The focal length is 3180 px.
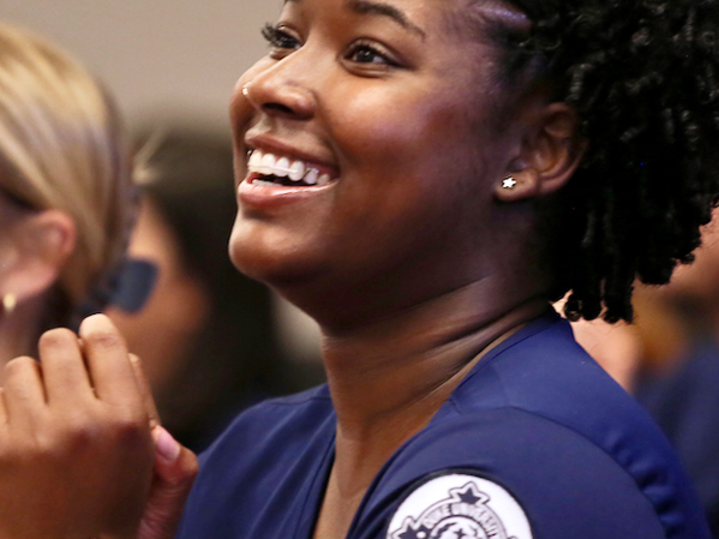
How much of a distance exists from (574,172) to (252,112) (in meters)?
0.27

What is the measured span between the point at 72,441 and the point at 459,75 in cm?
35

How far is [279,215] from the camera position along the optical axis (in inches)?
86.3

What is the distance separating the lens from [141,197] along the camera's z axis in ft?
12.0

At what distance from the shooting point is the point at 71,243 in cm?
331

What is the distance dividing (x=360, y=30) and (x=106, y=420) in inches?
12.4

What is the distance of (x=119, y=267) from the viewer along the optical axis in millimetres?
3449

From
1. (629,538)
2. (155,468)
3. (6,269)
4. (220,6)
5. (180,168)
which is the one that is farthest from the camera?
(220,6)

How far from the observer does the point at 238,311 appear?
18.7 ft

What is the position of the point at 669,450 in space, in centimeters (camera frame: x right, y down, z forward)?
(20, 12, 208)

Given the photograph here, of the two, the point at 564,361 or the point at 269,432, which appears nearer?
the point at 564,361

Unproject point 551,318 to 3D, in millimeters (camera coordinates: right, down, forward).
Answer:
(136, 35, 2267)

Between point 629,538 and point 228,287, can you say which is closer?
point 629,538

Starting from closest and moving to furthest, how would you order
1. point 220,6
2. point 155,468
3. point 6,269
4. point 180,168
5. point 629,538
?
point 629,538 < point 155,468 < point 6,269 < point 180,168 < point 220,6

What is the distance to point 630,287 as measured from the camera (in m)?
2.25

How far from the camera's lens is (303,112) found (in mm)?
2180

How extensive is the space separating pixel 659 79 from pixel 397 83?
174mm

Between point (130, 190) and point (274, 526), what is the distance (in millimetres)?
1149

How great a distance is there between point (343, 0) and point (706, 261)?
3184mm

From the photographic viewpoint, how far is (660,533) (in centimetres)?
193

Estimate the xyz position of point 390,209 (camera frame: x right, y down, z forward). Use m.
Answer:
(0.02, -0.04, 2.13)

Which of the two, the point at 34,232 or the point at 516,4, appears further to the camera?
the point at 34,232

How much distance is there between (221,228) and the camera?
18.5 feet
